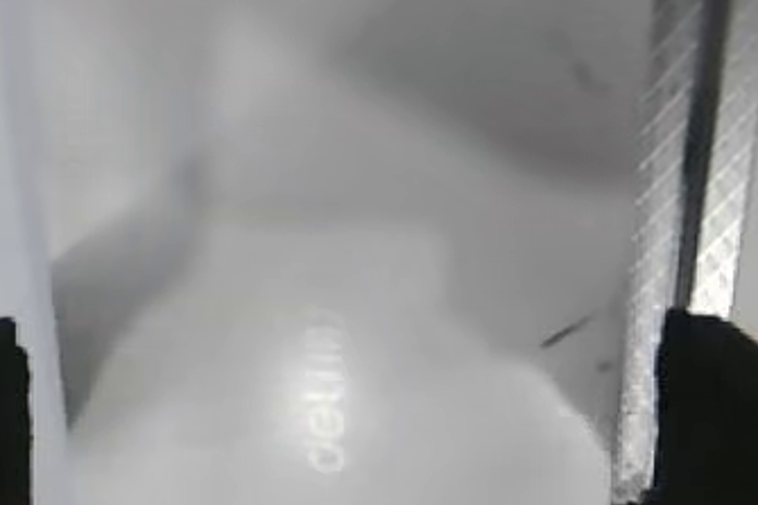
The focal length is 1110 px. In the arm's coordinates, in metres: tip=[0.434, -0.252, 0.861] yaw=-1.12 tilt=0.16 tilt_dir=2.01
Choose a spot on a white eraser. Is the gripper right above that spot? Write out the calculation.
White eraser: pixel (342, 223)
Going straight down, the gripper lands at: (336, 388)
Offset right in the image: about 0.002 m
Offset up in the image: about 0.021 m
Image right, in the arm's axes = (cos(yaw), sin(yaw)) = (cos(-1.12), sin(-1.12)) = (0.436, -0.900)
Image up, in the arm's axes = (-sin(yaw), cos(yaw)) = (0.900, 0.436)
Move = offset right * image right + offset up * image up = 0.002 * (0.436, -0.900) + 0.021 * (0.900, 0.436) = (0.020, 0.007) m
Goal = tip + move = (0.434, -0.252) + (0.020, 0.007) = (0.454, -0.245) m
Length of the move = sqrt(0.020^2 + 0.007^2) = 0.021 m
Lined up (within 0.02 m)? 0.021 >= 0.02, so no
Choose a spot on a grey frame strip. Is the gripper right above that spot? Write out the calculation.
Grey frame strip: pixel (673, 130)
Going straight down, the gripper lands at: (336, 388)
Offset right in the image: about 0.038 m
Offset up in the image: about 0.021 m
Image right, in the arm's axes = (cos(yaw), sin(yaw)) = (cos(-1.12), sin(-1.12)) = (0.436, -0.900)
Image up, in the arm's axes = (-sin(yaw), cos(yaw)) = (0.900, 0.436)
Move = offset right * image right + offset up * image up = 0.038 * (0.436, -0.900) + 0.021 * (0.900, 0.436) = (0.035, -0.025) m
Goal = tip + move = (0.434, -0.252) + (0.035, -0.025) = (0.469, -0.277) m
Length of the move = sqrt(0.035^2 + (-0.025)^2) = 0.043 m
Lined up (within 0.02 m)? 0.043 >= 0.02, so no
